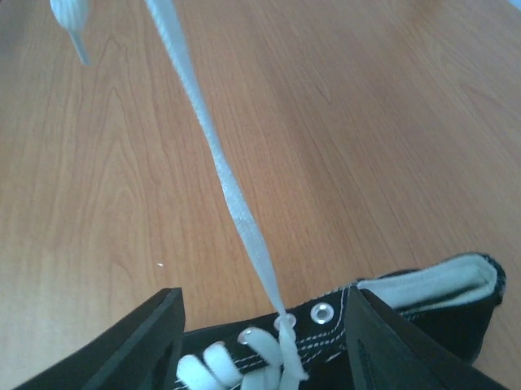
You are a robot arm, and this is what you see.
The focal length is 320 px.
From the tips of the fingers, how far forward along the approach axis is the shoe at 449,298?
Roughly 5.0 centimetres.

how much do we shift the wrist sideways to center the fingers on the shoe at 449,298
I'd say 9.2 centimetres to the right.

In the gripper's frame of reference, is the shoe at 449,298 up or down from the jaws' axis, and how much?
Shift 4.3 centimetres down.

